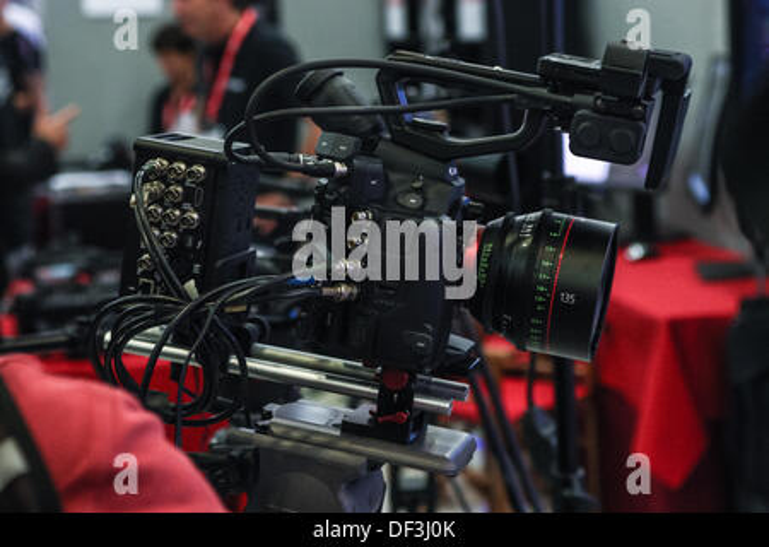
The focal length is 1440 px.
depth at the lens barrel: 1199 millimetres
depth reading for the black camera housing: 1185 millimetres
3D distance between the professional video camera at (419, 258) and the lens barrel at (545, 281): 109 millimetres
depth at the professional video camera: 1179 millimetres
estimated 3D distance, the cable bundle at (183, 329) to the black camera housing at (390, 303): 172 millimetres
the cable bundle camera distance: 1188 millimetres
